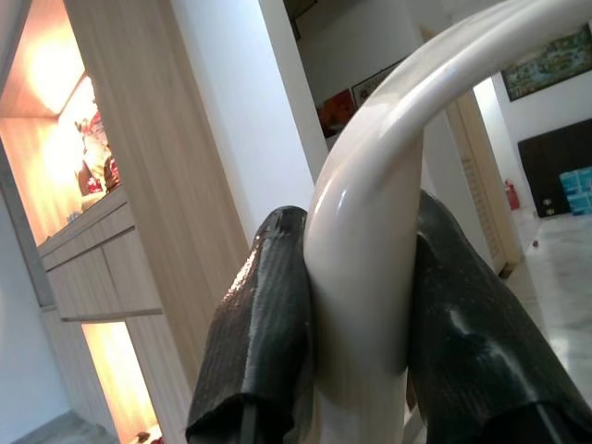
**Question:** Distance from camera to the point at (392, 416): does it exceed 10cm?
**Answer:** no

